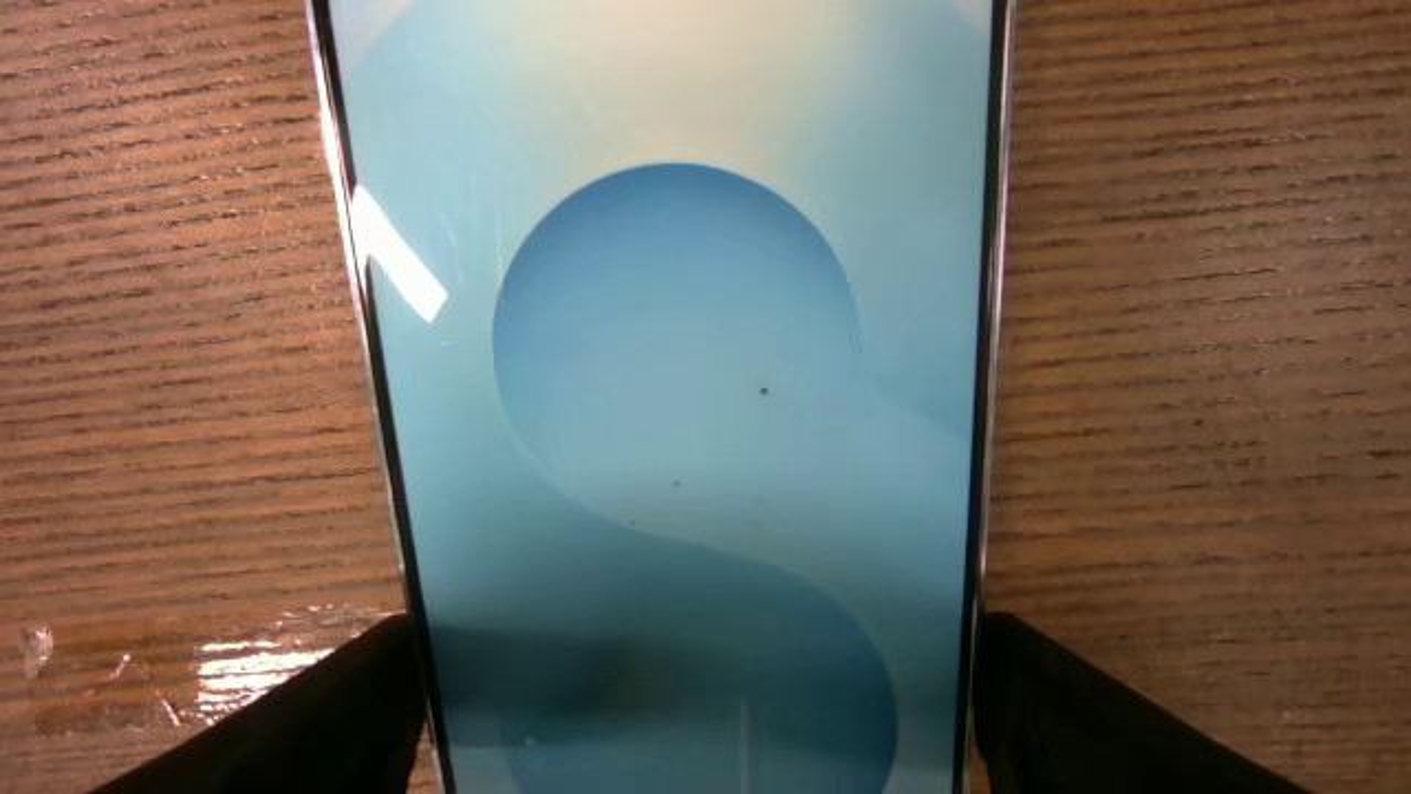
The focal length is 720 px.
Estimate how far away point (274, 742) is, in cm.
6.2
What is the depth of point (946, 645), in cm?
9.4
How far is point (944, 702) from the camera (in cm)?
9.6
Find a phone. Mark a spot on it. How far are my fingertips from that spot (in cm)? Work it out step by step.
Where the fingertips would meet: pixel (699, 652), depth ≈ 9.5 cm
Phone: pixel (669, 188), depth ≈ 7.9 cm
Forward = object depth - fingertip depth = 7.9 - 9.5 = -1.6 cm
Right of the fingertips ≈ -0.3 cm
Down from the fingertips ≈ -5.7 cm
Total distance = √(forward² + right² + down²) = √((-1.6)² + (-0.3)² + (-5.7)²) = 5.9 cm
